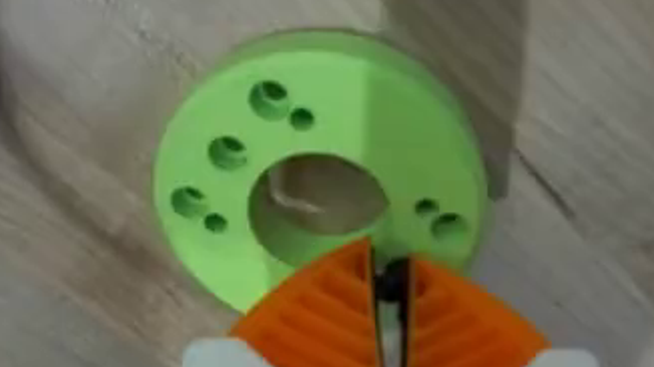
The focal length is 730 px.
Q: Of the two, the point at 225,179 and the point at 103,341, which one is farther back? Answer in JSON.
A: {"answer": "point at 103,341"}
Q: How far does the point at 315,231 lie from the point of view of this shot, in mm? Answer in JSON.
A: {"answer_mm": 204}
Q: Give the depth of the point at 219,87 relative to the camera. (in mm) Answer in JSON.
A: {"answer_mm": 180}
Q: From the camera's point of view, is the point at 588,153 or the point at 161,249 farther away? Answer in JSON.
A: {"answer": "point at 161,249"}
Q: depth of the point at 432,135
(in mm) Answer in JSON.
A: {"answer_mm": 178}
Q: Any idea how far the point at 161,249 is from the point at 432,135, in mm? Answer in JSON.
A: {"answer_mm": 98}
